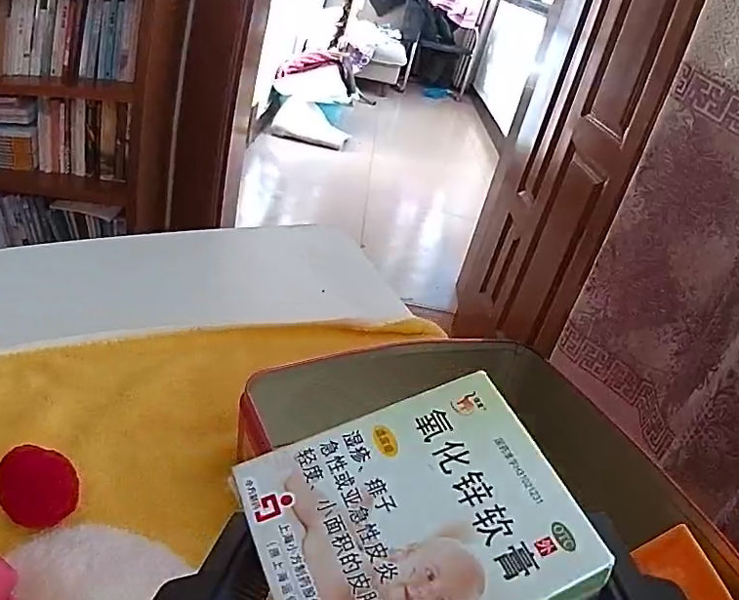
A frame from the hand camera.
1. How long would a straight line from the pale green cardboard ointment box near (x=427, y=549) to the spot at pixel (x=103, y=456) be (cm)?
25.5
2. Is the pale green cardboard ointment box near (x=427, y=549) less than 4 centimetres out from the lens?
Nope.
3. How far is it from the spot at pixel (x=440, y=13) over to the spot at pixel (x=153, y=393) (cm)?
439.6
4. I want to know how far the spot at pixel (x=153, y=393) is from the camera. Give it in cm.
33.6
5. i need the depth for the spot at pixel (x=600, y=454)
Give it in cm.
30.4
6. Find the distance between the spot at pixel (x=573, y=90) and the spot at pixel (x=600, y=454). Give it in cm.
107.1
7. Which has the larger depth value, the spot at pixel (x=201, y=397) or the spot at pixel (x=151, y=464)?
spot at pixel (x=201, y=397)
